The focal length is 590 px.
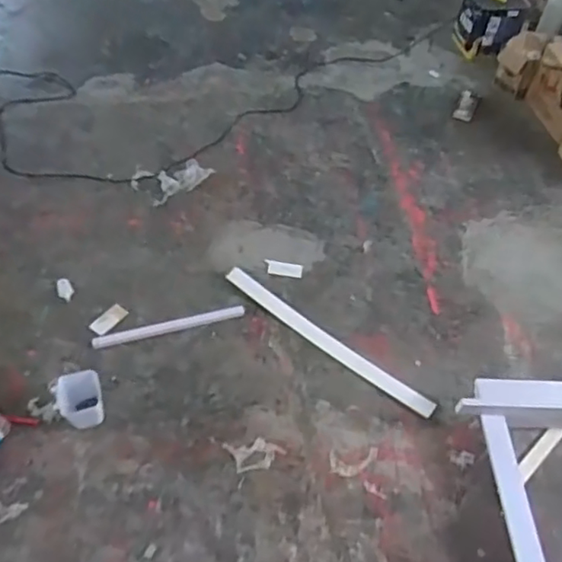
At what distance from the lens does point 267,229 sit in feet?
7.23

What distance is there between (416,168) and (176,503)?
5.779 ft

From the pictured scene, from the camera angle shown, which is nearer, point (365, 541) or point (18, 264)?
point (365, 541)

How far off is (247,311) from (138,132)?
1.13 metres

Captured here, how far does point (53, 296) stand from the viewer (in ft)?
6.56

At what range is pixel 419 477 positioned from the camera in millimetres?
1635

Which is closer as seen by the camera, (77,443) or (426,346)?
(77,443)

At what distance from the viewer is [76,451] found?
1637 millimetres

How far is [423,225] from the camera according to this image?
227.4cm

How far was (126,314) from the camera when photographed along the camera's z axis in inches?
75.99

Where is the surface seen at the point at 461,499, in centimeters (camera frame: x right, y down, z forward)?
(49.4, 59.8, 160.5)

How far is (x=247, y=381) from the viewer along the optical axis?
1.81 m

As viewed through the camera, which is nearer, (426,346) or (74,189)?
(426,346)

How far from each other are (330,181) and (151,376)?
3.725ft

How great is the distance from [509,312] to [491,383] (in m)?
0.50

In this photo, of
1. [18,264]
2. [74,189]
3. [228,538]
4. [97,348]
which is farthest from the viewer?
[74,189]

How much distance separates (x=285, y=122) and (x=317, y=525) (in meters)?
1.81

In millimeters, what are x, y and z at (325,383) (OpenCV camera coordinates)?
(137, 316, 1812)

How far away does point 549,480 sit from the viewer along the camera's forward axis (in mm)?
1669

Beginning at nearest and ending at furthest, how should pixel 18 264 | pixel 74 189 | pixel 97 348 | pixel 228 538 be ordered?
pixel 228 538, pixel 97 348, pixel 18 264, pixel 74 189

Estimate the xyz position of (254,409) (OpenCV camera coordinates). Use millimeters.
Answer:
(-78, 381, 1744)

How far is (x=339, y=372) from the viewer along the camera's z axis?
183.6 centimetres

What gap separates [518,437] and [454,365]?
287 mm
